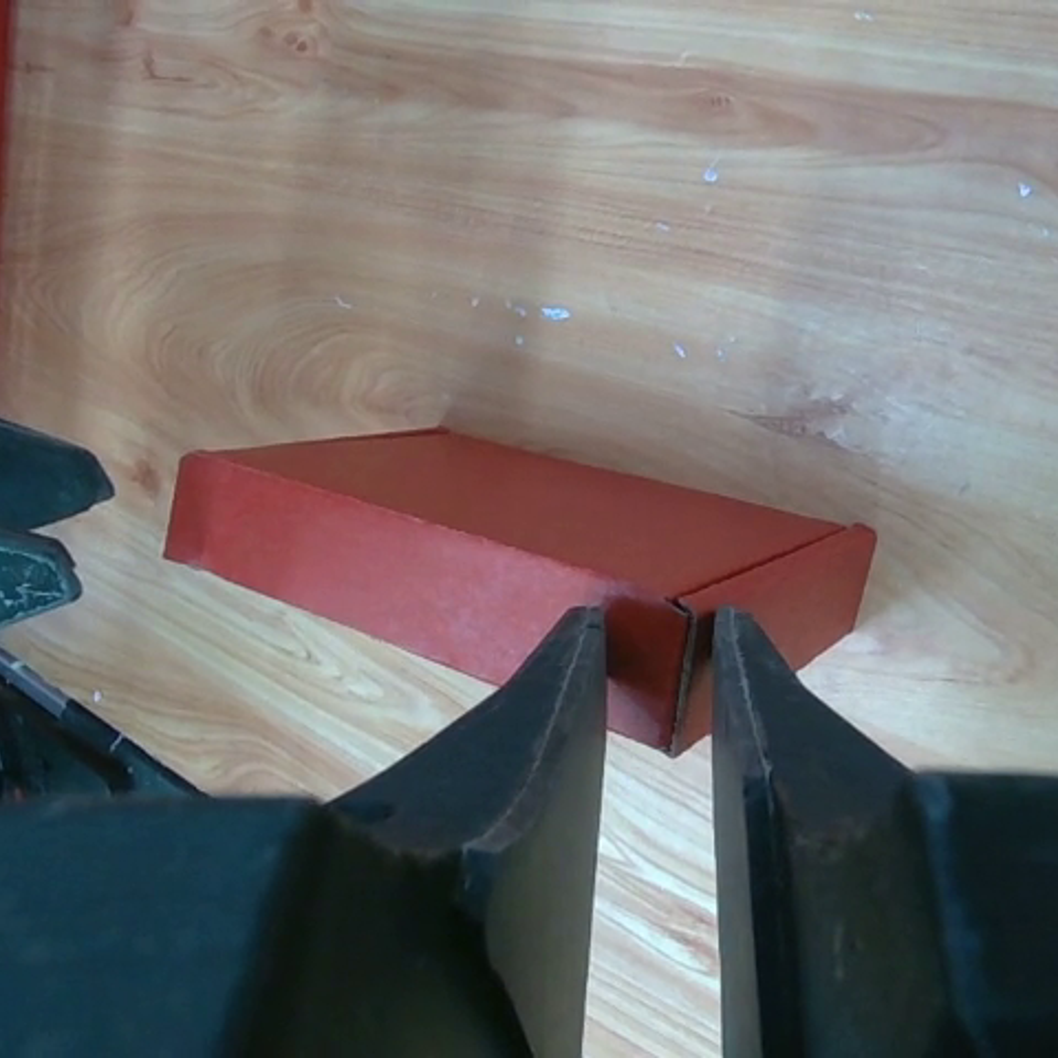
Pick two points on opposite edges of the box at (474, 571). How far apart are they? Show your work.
Physical size ≈ 13.7 cm
Endpoints: (176, 503), (820, 651)
Apparent size = √((820 - 176)² + (651 - 503)²) = 661 px
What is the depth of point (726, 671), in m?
0.12
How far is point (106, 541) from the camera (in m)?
0.37
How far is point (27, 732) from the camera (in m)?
0.41
